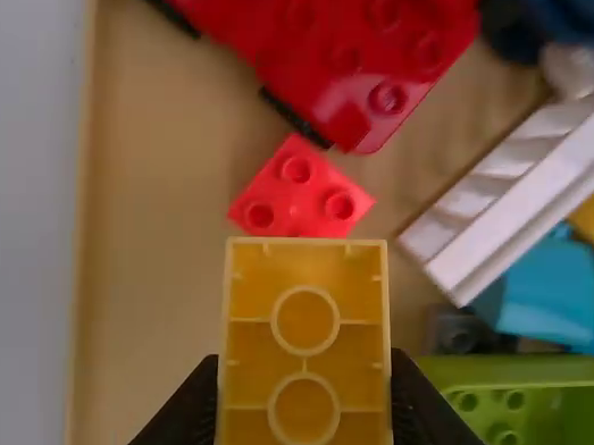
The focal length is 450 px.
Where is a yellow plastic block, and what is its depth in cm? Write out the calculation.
Location: (306, 354)
Edge pixels: (220, 361), (390, 361)
Size in the image = 390 - 220 = 170 px
Actual size ≈ 3.2 cm
Depth = focal length × actual size / size in the image = 450 × 3.2 / 170 = 8.5 cm
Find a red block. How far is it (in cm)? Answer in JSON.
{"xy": [298, 195], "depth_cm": 13.6}
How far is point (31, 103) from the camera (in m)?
0.14
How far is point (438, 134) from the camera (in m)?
0.15
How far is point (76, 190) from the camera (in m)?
0.15
